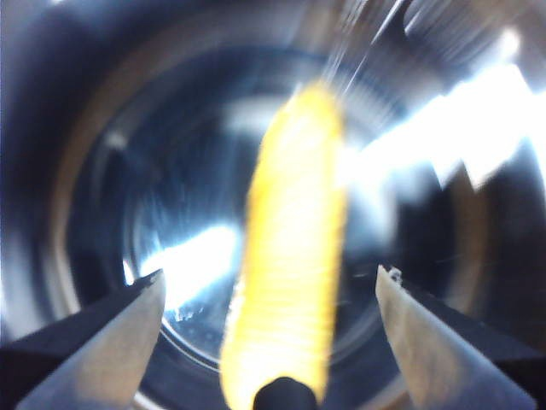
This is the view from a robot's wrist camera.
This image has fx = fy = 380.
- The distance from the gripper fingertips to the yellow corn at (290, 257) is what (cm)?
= 1.3
